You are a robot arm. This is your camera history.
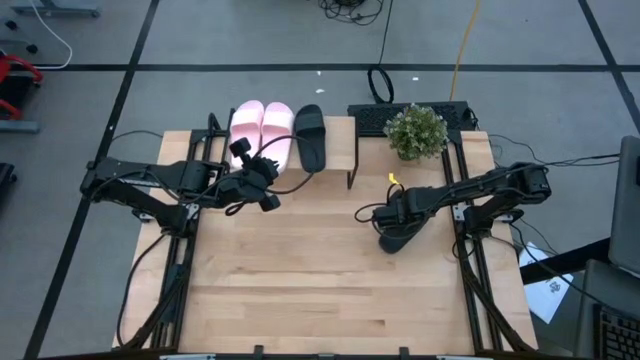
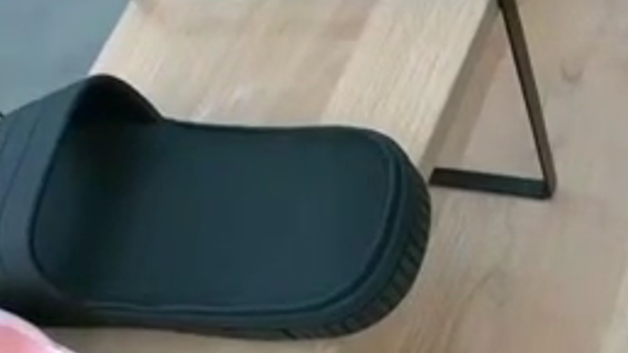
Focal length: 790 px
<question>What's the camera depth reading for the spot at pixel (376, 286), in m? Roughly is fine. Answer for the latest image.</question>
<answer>0.25 meters</answer>
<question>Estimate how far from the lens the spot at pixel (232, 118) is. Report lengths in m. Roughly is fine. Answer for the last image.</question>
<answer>0.35 meters</answer>
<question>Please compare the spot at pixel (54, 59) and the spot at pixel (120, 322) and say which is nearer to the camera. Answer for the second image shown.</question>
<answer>The spot at pixel (120, 322)</answer>
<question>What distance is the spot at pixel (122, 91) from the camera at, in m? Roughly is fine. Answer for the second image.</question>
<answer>0.31 meters</answer>
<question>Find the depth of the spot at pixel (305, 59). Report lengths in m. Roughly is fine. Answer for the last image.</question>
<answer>0.35 meters</answer>
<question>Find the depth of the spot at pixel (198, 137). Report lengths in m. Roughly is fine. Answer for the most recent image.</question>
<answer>0.31 meters</answer>
